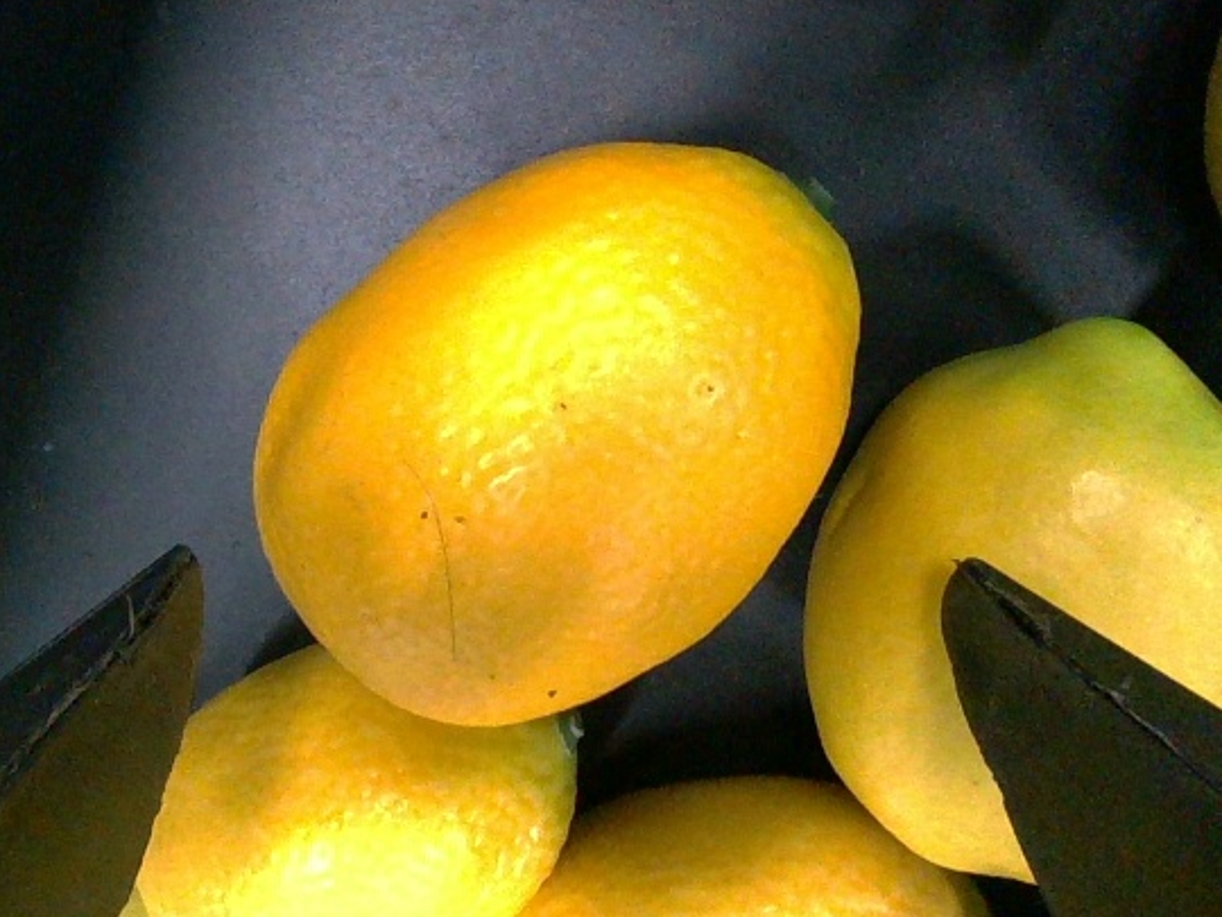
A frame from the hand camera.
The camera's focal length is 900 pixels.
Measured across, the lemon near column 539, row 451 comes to 80 millimeters.
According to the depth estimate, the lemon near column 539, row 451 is 95 millimeters from the camera.
